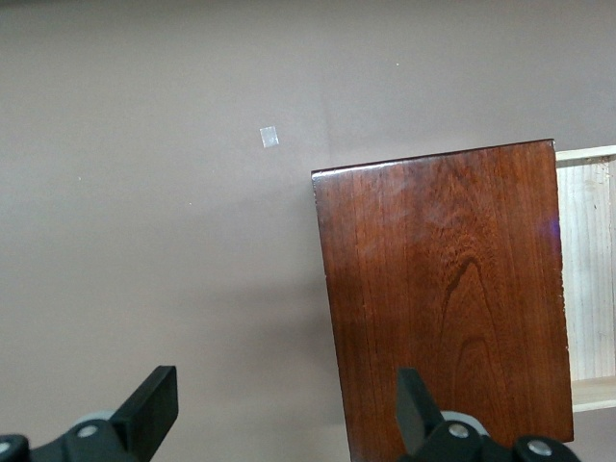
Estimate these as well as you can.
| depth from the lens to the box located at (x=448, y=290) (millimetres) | 401 |
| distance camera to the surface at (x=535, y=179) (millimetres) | 389 |
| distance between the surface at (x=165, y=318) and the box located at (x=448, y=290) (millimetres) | 455 |
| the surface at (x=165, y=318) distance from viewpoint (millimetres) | 620 |
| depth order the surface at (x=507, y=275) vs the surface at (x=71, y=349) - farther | surface at (x=71, y=349) |
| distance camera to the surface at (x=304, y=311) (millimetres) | 617 |
